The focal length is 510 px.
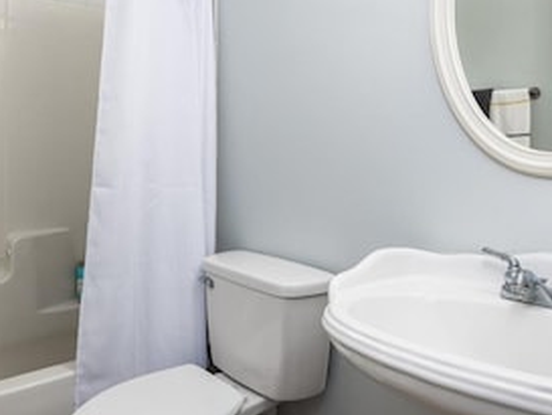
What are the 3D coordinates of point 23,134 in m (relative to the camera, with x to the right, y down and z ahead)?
(-1.08, -0.31, 2.04)

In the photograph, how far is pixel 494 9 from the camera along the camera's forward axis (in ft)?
3.75

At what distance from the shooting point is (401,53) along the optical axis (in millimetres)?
1267

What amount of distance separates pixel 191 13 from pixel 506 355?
52.3 inches

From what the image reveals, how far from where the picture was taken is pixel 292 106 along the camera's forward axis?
1530 millimetres

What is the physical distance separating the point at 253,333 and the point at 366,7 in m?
0.91

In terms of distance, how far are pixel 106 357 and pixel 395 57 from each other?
1197 millimetres

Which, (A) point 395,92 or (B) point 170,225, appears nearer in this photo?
(A) point 395,92

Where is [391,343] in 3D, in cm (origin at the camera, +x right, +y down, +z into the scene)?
(15, 19, 74)

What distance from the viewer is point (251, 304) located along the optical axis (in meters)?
1.42

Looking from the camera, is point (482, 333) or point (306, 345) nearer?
point (482, 333)

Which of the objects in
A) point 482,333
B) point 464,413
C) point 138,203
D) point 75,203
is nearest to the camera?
point 464,413

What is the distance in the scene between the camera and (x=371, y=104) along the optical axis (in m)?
1.33

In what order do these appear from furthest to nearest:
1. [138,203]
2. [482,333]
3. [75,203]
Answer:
[75,203] > [138,203] > [482,333]

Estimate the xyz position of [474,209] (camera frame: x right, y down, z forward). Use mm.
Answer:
(417, 3, 1170)

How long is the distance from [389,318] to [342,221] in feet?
1.42

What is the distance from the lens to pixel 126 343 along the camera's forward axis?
5.16 ft

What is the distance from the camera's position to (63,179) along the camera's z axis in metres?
2.17

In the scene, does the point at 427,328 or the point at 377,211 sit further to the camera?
the point at 377,211

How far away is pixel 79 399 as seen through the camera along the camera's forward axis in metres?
1.51

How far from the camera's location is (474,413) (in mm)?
678

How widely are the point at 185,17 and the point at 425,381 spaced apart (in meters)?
1.37

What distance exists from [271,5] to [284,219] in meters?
0.66
